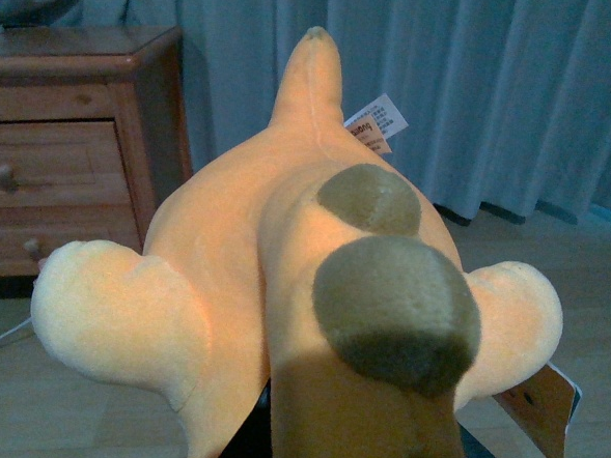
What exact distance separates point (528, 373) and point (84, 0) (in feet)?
3.359

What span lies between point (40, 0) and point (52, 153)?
40.9cm

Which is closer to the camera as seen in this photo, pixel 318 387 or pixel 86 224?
pixel 318 387

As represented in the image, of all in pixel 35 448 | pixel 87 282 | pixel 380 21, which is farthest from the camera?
pixel 380 21

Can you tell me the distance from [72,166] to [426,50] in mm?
771

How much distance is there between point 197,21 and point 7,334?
2.449ft

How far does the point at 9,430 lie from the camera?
2.085ft

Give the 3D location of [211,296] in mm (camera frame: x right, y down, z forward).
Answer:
(-27, 20, 119)

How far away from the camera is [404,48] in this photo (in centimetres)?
91.1

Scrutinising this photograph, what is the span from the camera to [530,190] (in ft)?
3.422

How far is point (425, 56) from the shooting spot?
93.7 centimetres

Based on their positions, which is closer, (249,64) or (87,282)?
(87,282)

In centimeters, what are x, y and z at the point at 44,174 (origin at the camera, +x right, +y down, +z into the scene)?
(-43.0, -9.0, 66.2)

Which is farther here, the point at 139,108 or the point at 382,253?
the point at 139,108

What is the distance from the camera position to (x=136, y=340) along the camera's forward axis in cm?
11.0

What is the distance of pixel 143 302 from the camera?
0.114 metres

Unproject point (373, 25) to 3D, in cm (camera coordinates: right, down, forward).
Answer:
(14.8, -44.1, 88.8)

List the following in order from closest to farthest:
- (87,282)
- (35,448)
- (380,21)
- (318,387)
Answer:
(318,387)
(87,282)
(35,448)
(380,21)

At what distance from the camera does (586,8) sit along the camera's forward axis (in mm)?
835

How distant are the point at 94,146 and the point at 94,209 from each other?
0.387 ft

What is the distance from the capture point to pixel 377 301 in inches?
2.26

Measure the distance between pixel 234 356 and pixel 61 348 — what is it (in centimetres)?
4.9

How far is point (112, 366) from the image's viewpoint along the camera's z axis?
0.364 ft
